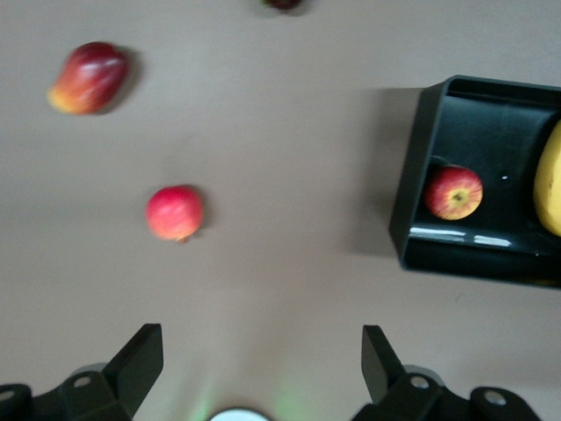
forward TCP travel left to the apple at (x=452, y=192) = 289 mm
finger alignment to the apple at (x=452, y=192) = 233 mm to the right, 66 mm up
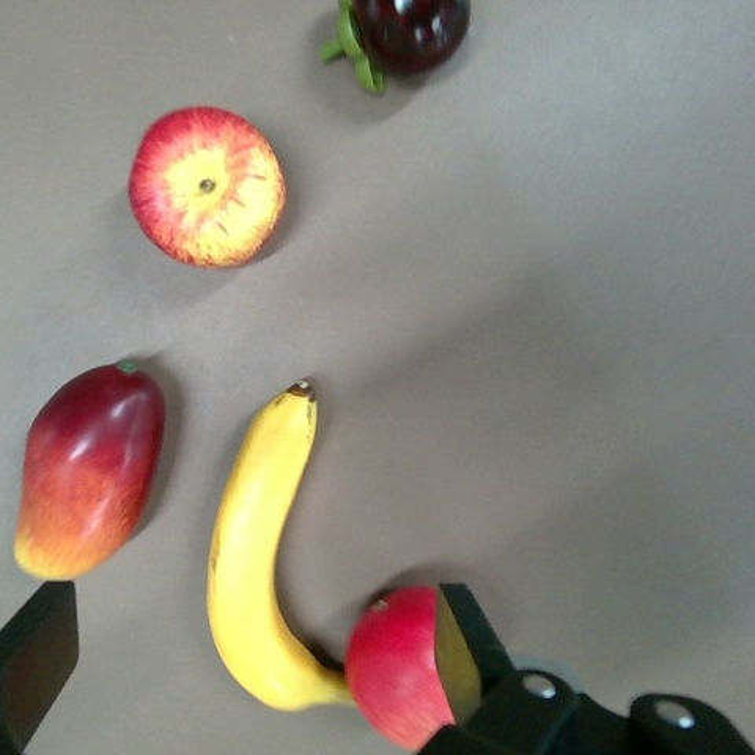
forward TCP travel left to the banana at (x=263, y=653) = 158 mm
finger alignment to the apple at (x=206, y=187) = 29 mm to the left, 141 mm up
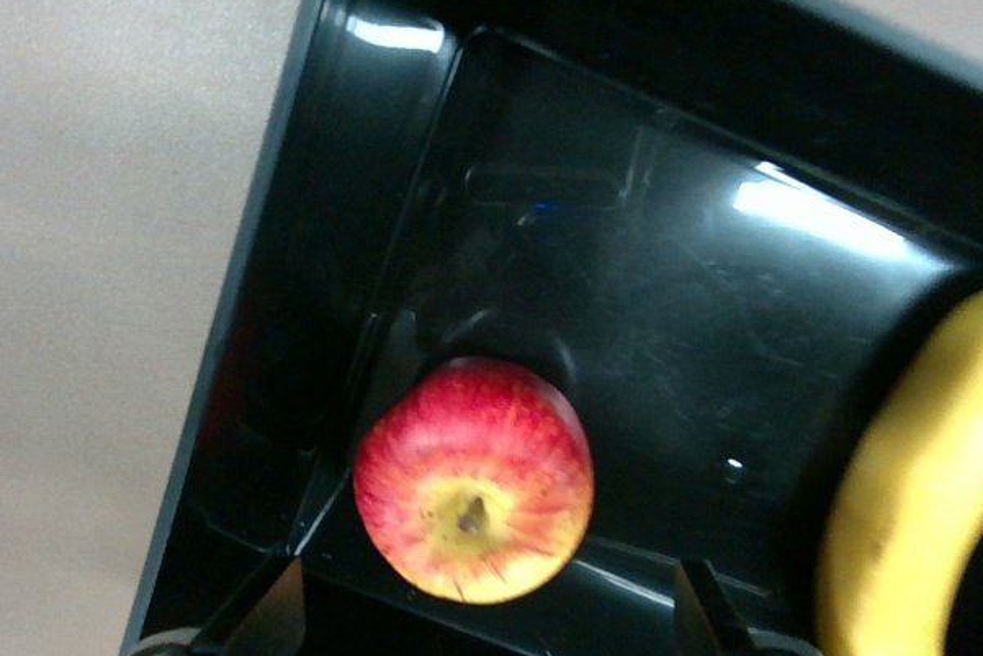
forward TCP travel left to the apple at (x=475, y=489) = 16 mm
finger alignment to the banana at (x=939, y=457) = 141 mm to the right, 26 mm up
